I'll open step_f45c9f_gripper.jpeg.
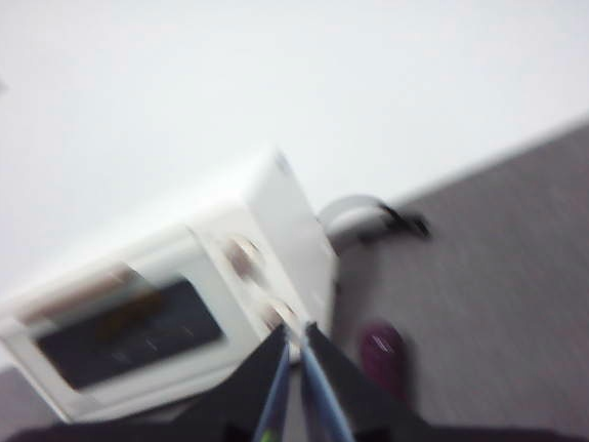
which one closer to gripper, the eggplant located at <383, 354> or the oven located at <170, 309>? The answer is the eggplant.
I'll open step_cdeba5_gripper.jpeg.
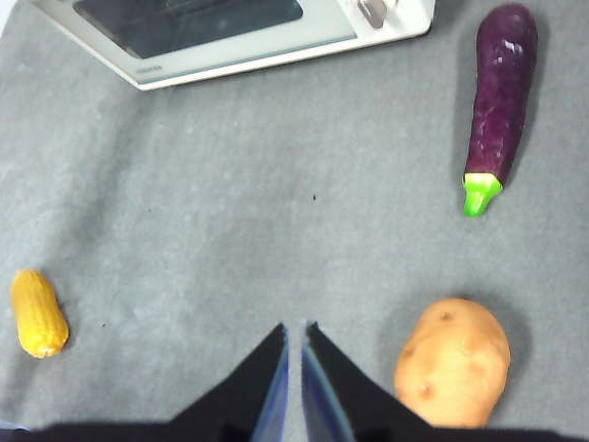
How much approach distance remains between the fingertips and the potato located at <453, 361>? Roughly 4.5 inches.
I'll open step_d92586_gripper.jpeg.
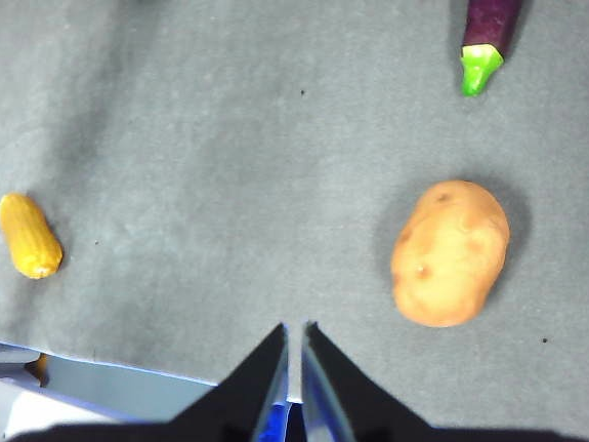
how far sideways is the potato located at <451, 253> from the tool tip Around 3.4 inches right.
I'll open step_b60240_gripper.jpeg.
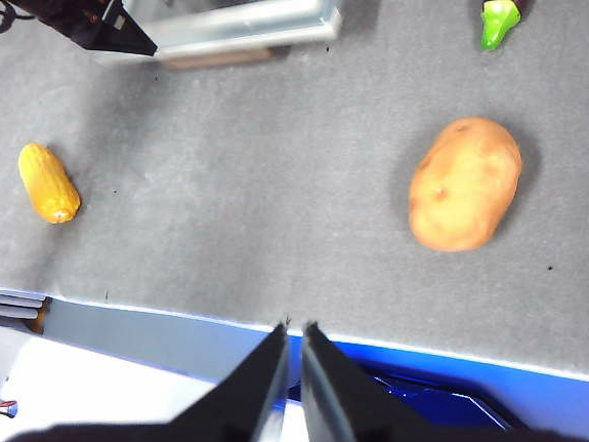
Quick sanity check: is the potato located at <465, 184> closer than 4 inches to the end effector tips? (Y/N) N
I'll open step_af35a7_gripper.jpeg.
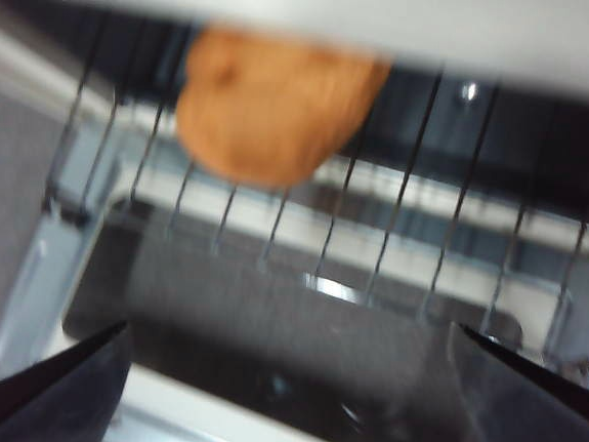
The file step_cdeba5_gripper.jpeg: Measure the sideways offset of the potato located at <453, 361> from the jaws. Just about 3.6 inches right.
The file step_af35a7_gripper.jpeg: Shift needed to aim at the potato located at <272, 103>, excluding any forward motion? Translate 0.3 inches left and 2.4 inches up.
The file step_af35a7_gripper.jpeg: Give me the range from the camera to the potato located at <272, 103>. 5.5 inches.
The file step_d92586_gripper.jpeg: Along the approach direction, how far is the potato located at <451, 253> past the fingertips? The potato located at <451, 253>: 5.1 inches.
